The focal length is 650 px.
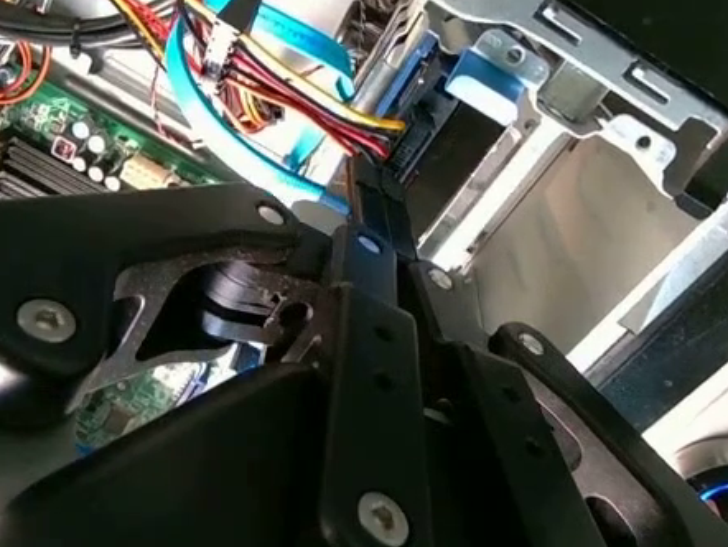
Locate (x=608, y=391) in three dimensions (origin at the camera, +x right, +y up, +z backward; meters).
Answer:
(0.060, -0.029, -0.166)

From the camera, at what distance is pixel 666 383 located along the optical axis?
163mm

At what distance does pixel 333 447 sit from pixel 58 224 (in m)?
0.048

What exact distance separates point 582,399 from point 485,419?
33 millimetres

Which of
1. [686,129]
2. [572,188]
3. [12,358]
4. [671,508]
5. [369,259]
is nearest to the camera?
[12,358]

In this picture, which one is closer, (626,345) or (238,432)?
(238,432)

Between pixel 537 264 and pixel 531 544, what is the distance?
20.9 cm

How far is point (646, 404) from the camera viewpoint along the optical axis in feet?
0.548

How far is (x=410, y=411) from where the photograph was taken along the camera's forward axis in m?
0.084

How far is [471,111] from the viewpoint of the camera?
15.4 cm

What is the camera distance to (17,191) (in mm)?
318

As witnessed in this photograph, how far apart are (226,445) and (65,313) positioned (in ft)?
0.081

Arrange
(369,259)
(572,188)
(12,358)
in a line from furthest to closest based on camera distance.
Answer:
(572,188) → (369,259) → (12,358)

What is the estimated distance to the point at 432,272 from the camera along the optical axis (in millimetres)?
132

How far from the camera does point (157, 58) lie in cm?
22.2

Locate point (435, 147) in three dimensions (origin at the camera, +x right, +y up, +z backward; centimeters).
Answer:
(1.7, 3.1, -16.0)

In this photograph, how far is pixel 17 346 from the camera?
0.068m

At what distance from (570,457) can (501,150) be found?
0.078 metres

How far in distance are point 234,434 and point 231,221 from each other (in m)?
0.041

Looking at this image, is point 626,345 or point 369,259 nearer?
point 369,259

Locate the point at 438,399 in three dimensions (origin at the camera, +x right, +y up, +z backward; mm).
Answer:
(12, -20, -103)

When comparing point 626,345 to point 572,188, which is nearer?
point 626,345

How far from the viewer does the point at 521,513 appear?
0.075 metres
